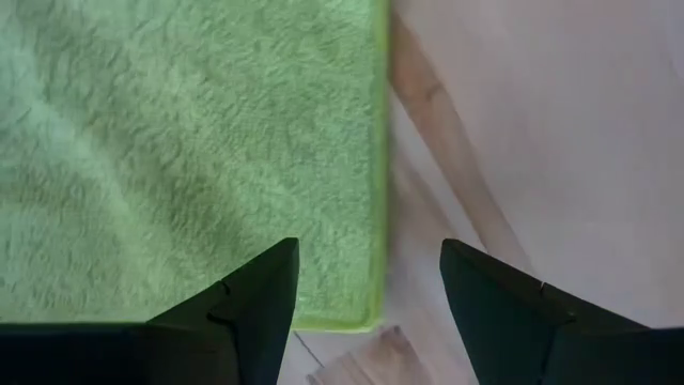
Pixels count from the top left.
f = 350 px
Please compute the straight-line distance between pixel (507, 28) and pixel (640, 215).
A) 12.0cm B) 8.4cm
B)
Along the viewing direction, how far away is pixel (507, 28)?
A) 18.0cm B) 7.7cm C) 27.7cm D) 11.7cm
D)
how far away is pixel (586, 64) from the camera in this shot
A) 11.9cm B) 2.1cm C) 3.7cm D) 6.7cm
A)
More than 8cm between the camera and pixel (640, 215)?
A) Yes B) No
A)
So how far away from us is pixel (190, 280) in this picture?
A) 13.0cm B) 25.2cm
A)
